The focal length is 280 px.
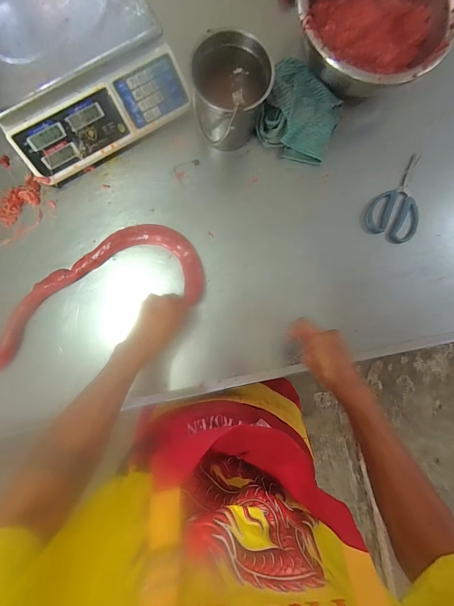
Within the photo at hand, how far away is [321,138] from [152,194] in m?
0.354

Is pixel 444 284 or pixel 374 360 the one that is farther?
pixel 374 360

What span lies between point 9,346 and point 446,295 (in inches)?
35.14

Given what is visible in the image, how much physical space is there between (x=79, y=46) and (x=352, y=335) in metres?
0.764

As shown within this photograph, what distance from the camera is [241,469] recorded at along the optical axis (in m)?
0.352

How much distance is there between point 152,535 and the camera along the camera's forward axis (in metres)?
0.241

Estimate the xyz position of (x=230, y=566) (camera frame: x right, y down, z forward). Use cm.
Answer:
(0.3, 21.5, 23.3)

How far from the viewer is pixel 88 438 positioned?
1.161 feet

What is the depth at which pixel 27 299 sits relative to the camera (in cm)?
54.1

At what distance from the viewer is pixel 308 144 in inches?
22.34

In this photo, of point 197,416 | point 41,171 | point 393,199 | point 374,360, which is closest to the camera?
point 197,416

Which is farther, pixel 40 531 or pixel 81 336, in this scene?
pixel 81 336

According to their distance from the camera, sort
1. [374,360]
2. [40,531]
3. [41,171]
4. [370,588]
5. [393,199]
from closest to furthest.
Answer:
[370,588]
[40,531]
[41,171]
[393,199]
[374,360]

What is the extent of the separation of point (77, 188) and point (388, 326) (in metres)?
0.705

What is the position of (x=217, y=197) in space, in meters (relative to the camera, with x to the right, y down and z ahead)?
(-0.022, -0.241, 0.649)

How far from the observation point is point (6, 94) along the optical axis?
1.541 ft

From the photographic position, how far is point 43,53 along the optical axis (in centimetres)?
47.4

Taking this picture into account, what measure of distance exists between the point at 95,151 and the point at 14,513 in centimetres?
55.9

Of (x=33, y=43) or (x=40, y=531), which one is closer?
(x=40, y=531)

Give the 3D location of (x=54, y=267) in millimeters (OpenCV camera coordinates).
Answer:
(-338, -70, 559)

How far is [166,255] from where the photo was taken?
56.5cm

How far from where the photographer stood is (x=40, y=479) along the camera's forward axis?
0.303 m

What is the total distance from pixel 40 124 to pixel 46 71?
0.084m
